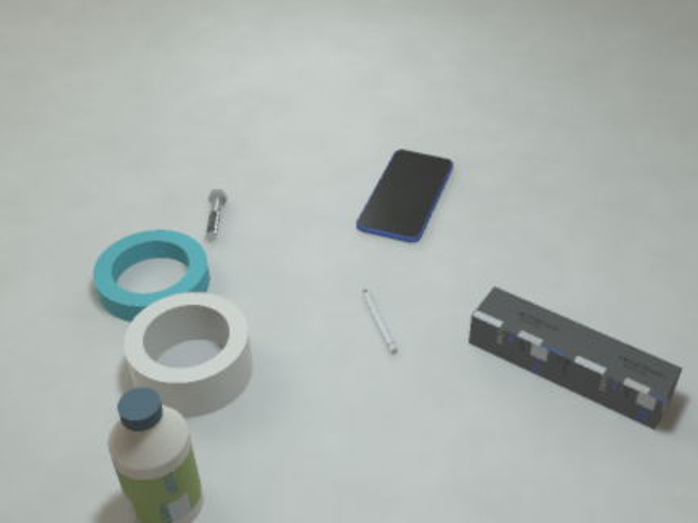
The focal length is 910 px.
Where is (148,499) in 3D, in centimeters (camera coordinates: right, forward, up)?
(-15.0, 69.3, -17.9)

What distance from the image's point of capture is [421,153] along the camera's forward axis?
1.077 metres

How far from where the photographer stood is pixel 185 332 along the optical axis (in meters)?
0.869

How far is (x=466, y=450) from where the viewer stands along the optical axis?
0.778 m

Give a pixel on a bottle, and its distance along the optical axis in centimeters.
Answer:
(154,464), 66.6 centimeters

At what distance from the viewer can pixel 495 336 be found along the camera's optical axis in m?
0.837

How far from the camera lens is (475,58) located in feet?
4.096

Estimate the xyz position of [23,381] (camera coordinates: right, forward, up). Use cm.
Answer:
(-29.5, 84.6, -10.9)

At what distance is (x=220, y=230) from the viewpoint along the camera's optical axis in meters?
0.994

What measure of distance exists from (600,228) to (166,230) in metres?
0.467

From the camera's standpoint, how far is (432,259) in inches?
37.58

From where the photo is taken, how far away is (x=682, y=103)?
45.77 inches

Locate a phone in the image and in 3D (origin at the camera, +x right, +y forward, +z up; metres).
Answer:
[405,196], at (0.064, 1.018, 0.073)

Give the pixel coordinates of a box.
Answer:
[575,356]
